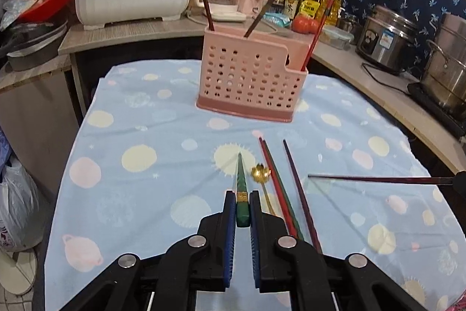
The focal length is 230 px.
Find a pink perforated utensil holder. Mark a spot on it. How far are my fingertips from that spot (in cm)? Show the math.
Where the fingertips would meet: pixel (241, 197), depth ≈ 13.1 cm
Pink perforated utensil holder: pixel (246, 80), depth ≈ 37.9 cm
Forward = object depth − fingertip depth = 37.9 − 13.1 = 24.8 cm
Right of the fingertips ≈ 0.8 cm
Down from the fingertips ≈ -13.2 cm
Distance = √(forward² + right² + down²) = √(24.8² + 0.8² + (-13.2)²) = 28.1 cm
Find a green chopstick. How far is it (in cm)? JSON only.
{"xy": [273, 170], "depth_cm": 32.5}
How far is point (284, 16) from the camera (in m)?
1.003
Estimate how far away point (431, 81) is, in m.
0.574
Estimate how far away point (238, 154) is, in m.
0.341
